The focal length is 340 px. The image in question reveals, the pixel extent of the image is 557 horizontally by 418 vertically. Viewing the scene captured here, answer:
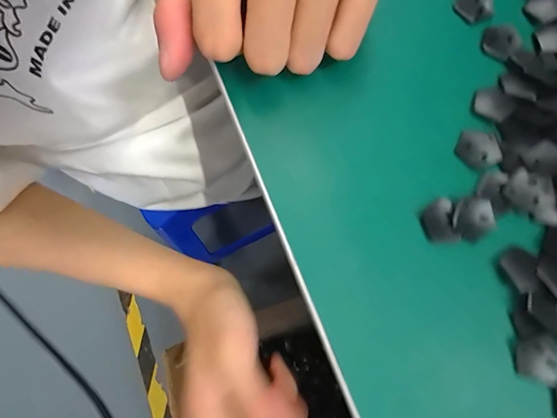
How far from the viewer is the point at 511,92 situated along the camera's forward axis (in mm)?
160

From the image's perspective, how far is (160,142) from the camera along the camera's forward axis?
1.002 ft

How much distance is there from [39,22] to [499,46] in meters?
0.27

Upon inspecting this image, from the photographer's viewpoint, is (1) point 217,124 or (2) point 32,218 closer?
(2) point 32,218

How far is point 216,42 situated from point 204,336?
0.15 meters

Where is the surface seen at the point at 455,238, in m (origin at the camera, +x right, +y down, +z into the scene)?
(0.075, 0.013, 0.145)

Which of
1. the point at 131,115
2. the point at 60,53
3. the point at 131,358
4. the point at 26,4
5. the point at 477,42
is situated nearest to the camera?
the point at 477,42

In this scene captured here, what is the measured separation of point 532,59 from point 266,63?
0.13 metres

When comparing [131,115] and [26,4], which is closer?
[26,4]

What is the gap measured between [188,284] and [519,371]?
0.596 feet

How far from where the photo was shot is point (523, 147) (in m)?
0.15

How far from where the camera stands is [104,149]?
0.30m

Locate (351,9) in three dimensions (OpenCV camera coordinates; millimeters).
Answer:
(29, -80, 136)

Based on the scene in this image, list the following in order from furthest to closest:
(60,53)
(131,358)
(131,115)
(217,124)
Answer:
1. (131,358)
2. (217,124)
3. (131,115)
4. (60,53)

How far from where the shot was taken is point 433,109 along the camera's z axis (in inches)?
6.29

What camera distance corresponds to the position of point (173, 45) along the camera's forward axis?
0.14 metres

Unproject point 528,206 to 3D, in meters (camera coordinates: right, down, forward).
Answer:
(0.108, -0.001, 0.147)

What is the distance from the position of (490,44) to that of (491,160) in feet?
0.20

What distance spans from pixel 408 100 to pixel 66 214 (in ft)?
0.81

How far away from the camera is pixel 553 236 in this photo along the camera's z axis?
0.14 m

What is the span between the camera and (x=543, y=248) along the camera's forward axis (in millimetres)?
144

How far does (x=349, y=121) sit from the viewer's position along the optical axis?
164 mm
